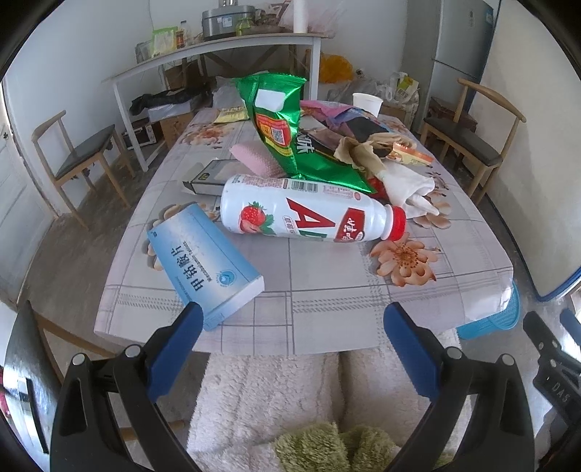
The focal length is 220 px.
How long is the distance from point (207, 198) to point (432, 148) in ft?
5.267

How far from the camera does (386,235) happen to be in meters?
0.226

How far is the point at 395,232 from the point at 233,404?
0.240m

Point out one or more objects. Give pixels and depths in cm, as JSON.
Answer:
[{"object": "small open carton", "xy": [212, 178], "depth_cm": 27.8}, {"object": "green foil snack bag", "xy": [280, 127], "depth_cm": 18.9}, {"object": "white paper cup", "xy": [367, 104], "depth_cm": 42.1}]

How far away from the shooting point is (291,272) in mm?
226

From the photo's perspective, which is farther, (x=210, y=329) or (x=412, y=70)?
(x=412, y=70)

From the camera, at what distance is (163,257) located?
0.196 meters

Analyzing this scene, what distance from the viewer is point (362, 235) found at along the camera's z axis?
0.220 meters

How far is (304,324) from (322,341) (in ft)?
0.075

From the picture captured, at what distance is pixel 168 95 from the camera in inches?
37.35

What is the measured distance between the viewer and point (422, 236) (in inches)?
10.09

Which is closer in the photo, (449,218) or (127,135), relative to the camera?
(449,218)

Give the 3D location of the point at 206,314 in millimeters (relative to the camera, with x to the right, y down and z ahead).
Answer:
(-68, 57, 165)

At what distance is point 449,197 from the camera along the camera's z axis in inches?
12.29

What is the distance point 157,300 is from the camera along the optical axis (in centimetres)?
19.9

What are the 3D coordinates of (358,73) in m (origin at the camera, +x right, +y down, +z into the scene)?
(0.634, -1.577, 1.553)

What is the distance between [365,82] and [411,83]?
54.2cm

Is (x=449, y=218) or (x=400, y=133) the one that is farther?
(x=400, y=133)
